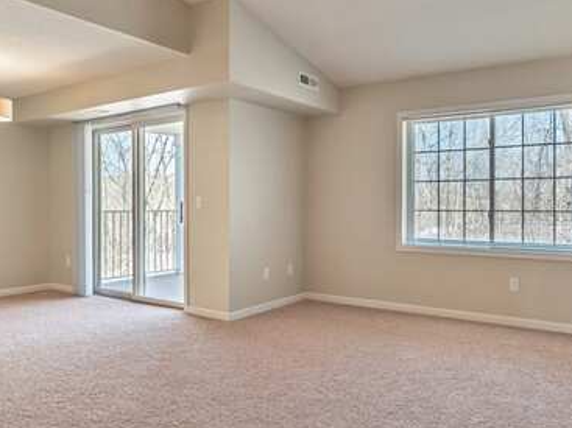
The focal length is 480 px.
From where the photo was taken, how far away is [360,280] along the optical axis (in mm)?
5397

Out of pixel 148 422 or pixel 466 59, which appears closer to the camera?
pixel 148 422

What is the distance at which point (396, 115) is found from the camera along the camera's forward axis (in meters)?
5.09

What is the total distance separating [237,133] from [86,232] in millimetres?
2763

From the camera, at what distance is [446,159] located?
485 centimetres

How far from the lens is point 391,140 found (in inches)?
202

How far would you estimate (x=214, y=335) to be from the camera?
4344 mm

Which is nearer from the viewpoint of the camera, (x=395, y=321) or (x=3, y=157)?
(x=395, y=321)

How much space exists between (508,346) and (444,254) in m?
1.27

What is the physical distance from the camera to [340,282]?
5566 millimetres

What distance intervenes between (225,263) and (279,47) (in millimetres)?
2180

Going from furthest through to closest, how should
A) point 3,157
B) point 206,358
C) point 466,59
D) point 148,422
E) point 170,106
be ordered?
1. point 3,157
2. point 170,106
3. point 466,59
4. point 206,358
5. point 148,422

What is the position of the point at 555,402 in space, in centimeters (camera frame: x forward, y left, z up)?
(260, -158, -110)

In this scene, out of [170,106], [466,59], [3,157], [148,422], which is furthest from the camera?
[3,157]

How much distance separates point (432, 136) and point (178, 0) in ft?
8.97

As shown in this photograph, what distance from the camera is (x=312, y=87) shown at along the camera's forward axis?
16.7 ft

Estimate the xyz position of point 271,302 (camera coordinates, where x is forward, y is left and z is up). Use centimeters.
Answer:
(538, 13, -98)

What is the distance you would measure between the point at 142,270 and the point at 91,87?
6.85 ft

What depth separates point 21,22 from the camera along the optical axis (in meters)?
3.89

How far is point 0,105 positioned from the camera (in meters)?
4.67

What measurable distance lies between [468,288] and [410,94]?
2125 mm

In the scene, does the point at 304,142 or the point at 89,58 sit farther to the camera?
the point at 304,142

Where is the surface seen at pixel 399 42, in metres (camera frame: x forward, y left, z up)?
(4.36, -1.06, 1.59)
